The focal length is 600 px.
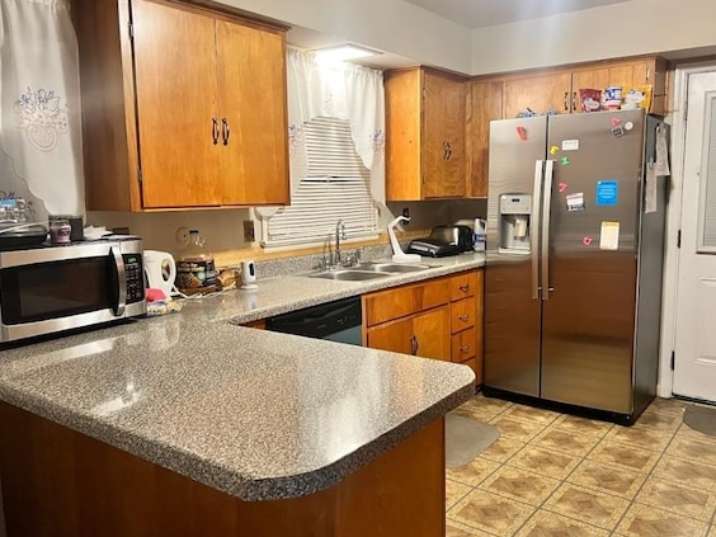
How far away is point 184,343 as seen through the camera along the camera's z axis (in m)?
1.90

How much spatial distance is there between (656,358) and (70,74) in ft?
12.1

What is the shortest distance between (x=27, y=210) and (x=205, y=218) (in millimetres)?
870

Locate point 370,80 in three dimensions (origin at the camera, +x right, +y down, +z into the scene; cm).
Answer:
(8, -118, 377)

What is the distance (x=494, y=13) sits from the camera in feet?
12.3

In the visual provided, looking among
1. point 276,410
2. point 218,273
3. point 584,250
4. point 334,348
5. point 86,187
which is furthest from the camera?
point 584,250

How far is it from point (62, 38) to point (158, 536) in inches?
72.0

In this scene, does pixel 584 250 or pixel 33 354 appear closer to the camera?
pixel 33 354

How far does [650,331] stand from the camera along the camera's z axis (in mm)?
3697

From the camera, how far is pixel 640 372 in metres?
3.53

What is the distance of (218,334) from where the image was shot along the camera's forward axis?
79.5 inches

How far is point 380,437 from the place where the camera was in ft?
3.72

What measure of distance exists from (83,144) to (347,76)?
5.60ft

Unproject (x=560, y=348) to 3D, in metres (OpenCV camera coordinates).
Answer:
(1.22, 0.48, 3.60)

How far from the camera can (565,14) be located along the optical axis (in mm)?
3760

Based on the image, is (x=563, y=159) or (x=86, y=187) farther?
(x=563, y=159)

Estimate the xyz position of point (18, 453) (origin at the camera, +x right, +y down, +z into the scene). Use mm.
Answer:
(-1182, 645, 2103)

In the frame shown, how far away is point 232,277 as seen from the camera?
9.69 ft

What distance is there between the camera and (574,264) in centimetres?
348

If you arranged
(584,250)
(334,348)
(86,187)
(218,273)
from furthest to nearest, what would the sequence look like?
(584,250) > (218,273) > (86,187) > (334,348)

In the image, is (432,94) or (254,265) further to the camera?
(432,94)

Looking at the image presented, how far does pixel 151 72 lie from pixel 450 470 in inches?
86.8

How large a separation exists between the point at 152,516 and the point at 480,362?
2.77 metres
